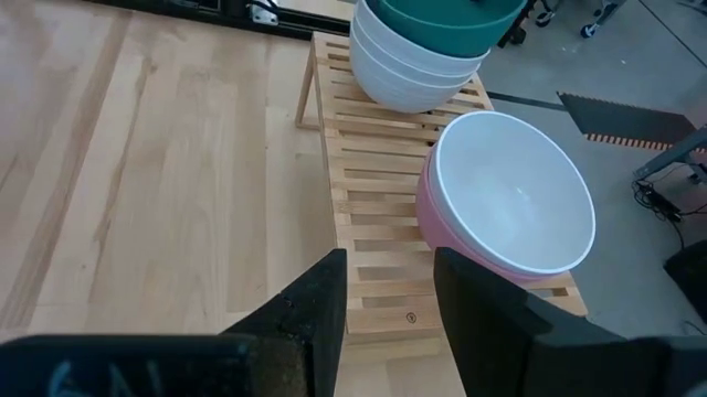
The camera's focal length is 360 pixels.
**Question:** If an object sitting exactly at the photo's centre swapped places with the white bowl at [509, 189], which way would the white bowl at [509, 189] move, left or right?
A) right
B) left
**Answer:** B)

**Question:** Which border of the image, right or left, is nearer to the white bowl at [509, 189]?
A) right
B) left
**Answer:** A)

